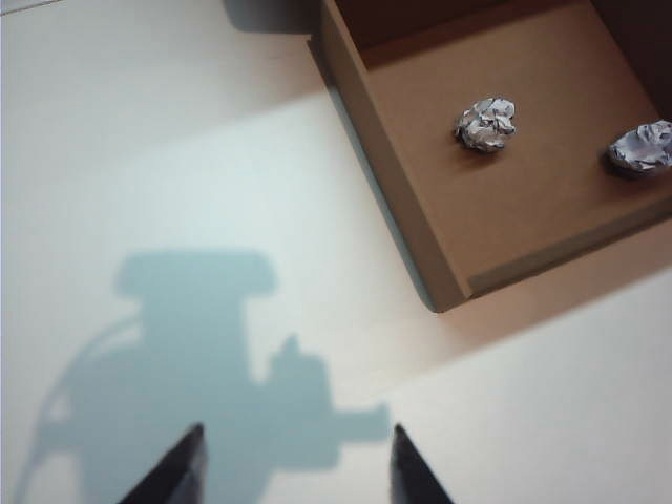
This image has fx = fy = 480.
1. fingertips to the paper box at pixel (420,210) under 9 cm? (yes/no)
no
